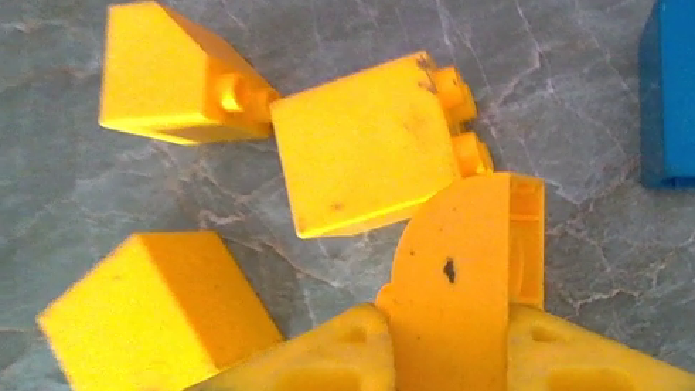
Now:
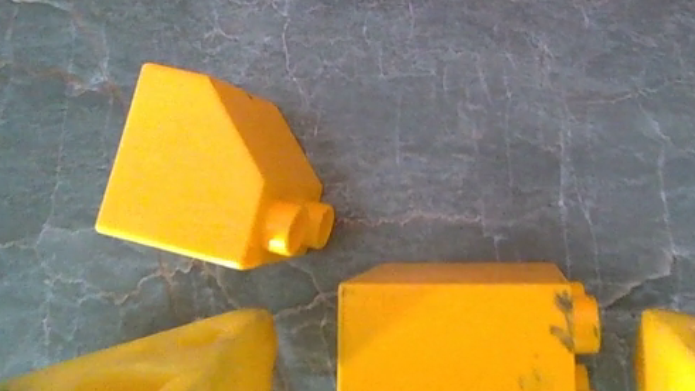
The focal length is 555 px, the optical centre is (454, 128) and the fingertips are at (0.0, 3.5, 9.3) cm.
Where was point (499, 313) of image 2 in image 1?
[381, 85]
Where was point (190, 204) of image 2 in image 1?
[161, 87]
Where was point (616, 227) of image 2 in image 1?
[491, 45]
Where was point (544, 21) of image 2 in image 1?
out of view
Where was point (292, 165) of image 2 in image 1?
[237, 63]
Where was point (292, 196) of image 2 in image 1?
[234, 71]
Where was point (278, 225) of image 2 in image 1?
[224, 86]
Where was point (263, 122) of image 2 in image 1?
[208, 35]
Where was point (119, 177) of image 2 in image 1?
[111, 85]
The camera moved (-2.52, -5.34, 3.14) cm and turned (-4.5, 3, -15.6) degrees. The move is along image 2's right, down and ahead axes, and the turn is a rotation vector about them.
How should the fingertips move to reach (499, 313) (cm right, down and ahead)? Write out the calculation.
Match in image 1: (381, 85)
Lens distortion: small
Without the rotation = (381, 85) rotated by (4.5, -3, 15.6) degrees = (371, 18)
Parallax in y = 18 - 313 = -295 px
Pixels from centre = 18 - 128 = -110 px
Depth = (focal length * move down - pixels from centre * move ahead) / parallax = (555 * (-5.34) - (-110) * 3.14) / (-295) = (-2963.7 - (-345.4)) / (-295) = -2618.3 / (-295) = 8.9 cm
Right of the camera = (x - centre x) * depth / focal length = (499 - 454) * 8.9 / 555 = 0.7 cm
Down from the camera = (y - centre y) * depth / focal length = (313 - 128) * 8.9 / 555 = 3.0 cm
From the fingertips = (right, down, depth) - fingertips = (0.7, 3.0, 8.9) - (0.0, 3.5, 9.3) = (0.7, -0.5, -0.4) cm
Would closing now pinch that exact spot? yes
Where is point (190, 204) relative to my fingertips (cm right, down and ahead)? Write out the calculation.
Match in image 1: (161, 87)
Lens distortion: small
Without the rotation = (161, 87) rotated by (4.5, -3, 15.6) degrees = (147, -44)
Parallax in y = -44 - 204 = -248 px
Pixels from centre = -44 - 128 = -172 px
Depth = (focal length * move down - pixels from centre * move ahead) / parallax = (555 * (-5.34) - (-172) * 3.14) / (-248) = (-2963.7 - (-540.08)) / (-248) = -2423.62 / (-248) = 9.8 cm
Right of the camera = (x - centre x) * depth / focal length = (190 - 454) * 9.8 / 555 = -4.7 cm
Down from the camera = (y - centre y) * depth / focal length = (204 - 128) * 9.8 / 555 = 1.3 cm
From the fingertips = (right, down, depth) - fingertips = (-4.7, 1.3, 9.8) - (0.0, 3.5, 9.3) = (-4.7, -2.2, 0.5) cm
Would closing now pinch that exact spot? maybe
